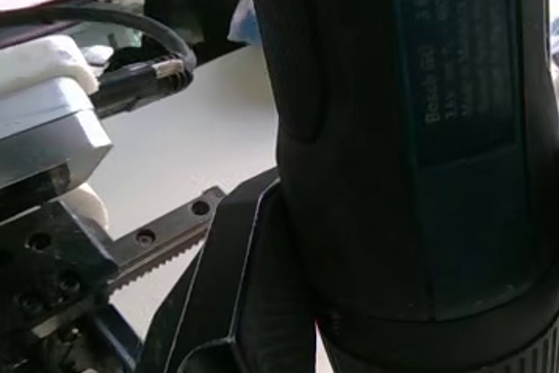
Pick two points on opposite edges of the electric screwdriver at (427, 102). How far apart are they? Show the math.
Physical span ≈ 3.3 cm
Edges: (279, 111), (553, 96)
Span in pixels = √((553 - 279)² + (111 - 96)²) = 274 px
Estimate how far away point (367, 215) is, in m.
0.075
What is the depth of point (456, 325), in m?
0.076
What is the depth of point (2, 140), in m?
0.126
